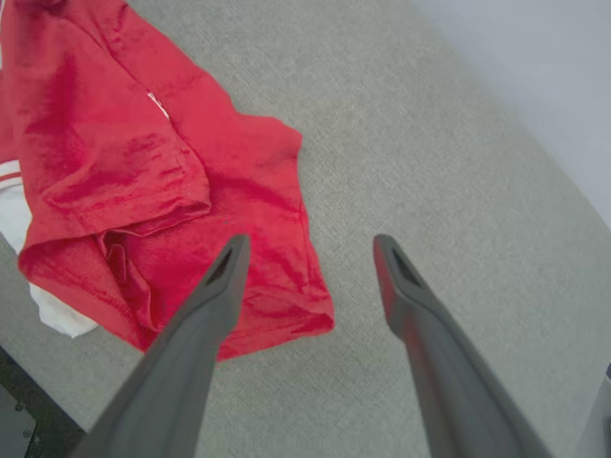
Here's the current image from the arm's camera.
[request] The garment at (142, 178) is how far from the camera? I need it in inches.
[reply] It's about 7.9 inches away.
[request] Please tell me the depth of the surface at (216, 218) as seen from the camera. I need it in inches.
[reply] I'd say 9.0 inches.
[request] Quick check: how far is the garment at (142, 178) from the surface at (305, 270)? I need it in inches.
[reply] About 5.2 inches, straight-line.
